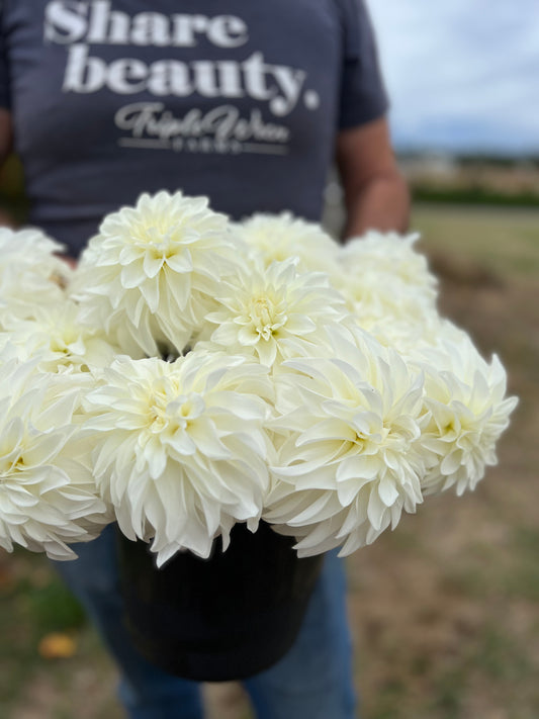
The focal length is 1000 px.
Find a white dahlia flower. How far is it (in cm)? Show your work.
Pixel: (345, 446)
Opposite edges: (325, 549), (365, 333)
Apparent size = sqrt((365 - 325)^2 + (549 - 333)^2) = 220 px
Physical size ≈ 21.3 cm
Depth = focal length * physical size / apparent size = 1000 * 21.3 / 220 = 96.8 cm
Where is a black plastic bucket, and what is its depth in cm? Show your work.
Pixel: (217, 605)
Opposite edges: (126, 617), (310, 591)
Apparent size = sqrt((310 - 126)^2 + (617 - 591)^2) = 186 px
Physical size ≈ 21.6 cm
Depth = focal length * physical size / apparent size = 1000 * 21.6 / 186 = 116.1 cm
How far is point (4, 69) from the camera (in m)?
1.554
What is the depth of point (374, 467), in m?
0.955
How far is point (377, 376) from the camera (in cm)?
97.3
